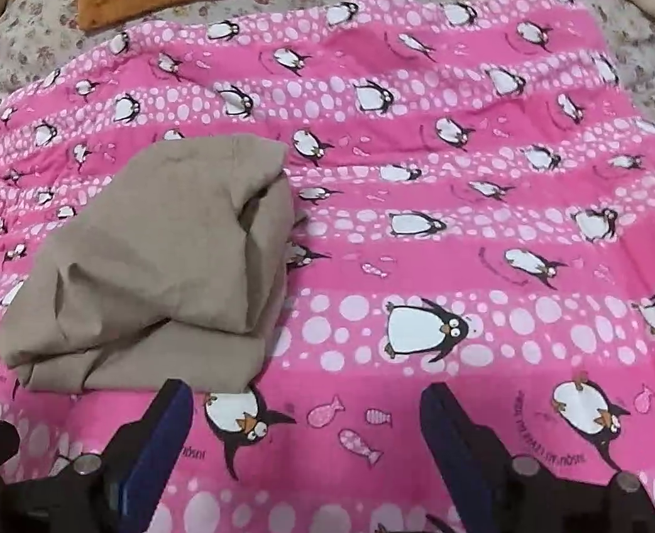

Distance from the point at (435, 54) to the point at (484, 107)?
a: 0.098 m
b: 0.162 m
a
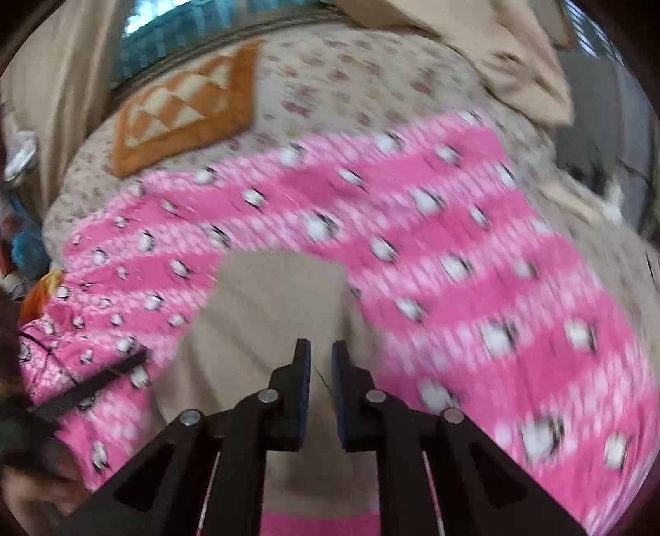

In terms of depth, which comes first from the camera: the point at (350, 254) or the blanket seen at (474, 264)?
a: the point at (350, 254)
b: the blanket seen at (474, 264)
b
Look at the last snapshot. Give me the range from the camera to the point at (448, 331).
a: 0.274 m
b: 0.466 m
a
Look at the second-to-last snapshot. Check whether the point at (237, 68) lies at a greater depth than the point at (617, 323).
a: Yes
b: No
a
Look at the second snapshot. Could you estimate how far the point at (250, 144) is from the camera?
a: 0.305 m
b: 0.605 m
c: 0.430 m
c
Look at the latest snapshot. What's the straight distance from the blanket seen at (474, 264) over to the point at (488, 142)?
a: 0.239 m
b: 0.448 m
a
